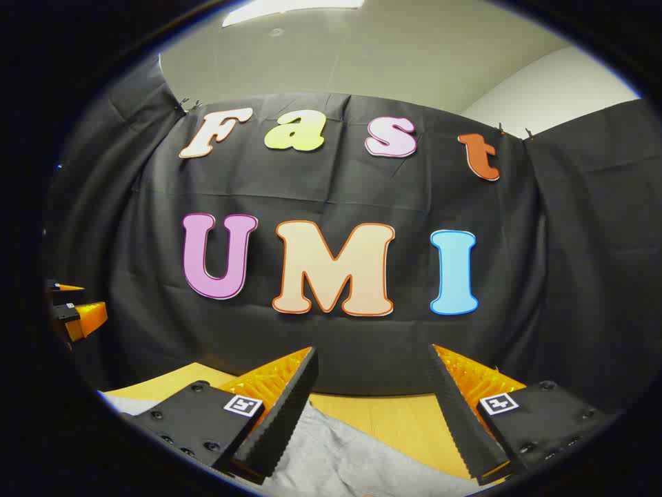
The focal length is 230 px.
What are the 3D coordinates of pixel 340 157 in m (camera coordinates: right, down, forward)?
(0.022, -0.354, 0.704)

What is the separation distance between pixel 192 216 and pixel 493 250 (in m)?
1.05

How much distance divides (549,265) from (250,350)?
1161mm

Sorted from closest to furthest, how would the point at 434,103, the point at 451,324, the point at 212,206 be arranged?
the point at 451,324
the point at 212,206
the point at 434,103

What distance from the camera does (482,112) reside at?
1.27m

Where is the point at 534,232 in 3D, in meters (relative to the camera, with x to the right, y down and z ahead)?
(0.795, -0.080, 0.595)

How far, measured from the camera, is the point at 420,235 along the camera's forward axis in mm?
639

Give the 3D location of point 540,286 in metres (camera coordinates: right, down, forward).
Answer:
(0.783, 0.165, 0.541)

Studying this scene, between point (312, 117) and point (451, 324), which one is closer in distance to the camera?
point (451, 324)

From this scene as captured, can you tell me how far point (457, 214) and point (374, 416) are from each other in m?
0.78

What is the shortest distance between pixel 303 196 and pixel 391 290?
420mm

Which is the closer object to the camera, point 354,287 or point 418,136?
point 354,287

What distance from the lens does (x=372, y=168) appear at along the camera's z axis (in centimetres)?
69.1

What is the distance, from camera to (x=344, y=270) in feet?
2.07

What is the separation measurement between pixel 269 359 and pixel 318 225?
509 mm

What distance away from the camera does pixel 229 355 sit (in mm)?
616

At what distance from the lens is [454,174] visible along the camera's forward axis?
2.188ft

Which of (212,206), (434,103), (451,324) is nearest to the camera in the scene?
(451,324)

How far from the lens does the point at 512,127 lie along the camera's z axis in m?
0.94

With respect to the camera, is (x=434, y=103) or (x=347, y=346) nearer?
(x=347, y=346)

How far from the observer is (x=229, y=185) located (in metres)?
0.68

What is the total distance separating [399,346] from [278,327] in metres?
0.37

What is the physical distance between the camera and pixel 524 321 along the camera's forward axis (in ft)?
1.71
